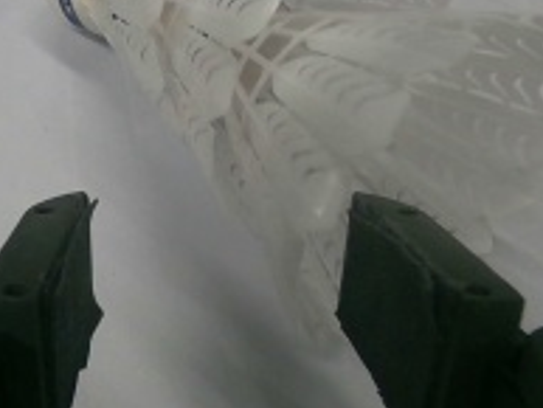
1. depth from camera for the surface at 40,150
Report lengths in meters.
0.154
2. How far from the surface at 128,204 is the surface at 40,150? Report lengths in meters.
0.031
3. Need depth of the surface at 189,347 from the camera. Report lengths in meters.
0.126
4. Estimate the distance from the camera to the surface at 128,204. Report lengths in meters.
0.145
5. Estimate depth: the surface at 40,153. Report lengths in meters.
0.153
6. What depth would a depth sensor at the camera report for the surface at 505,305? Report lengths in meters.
0.073
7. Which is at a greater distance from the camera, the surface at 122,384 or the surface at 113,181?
surface at 113,181
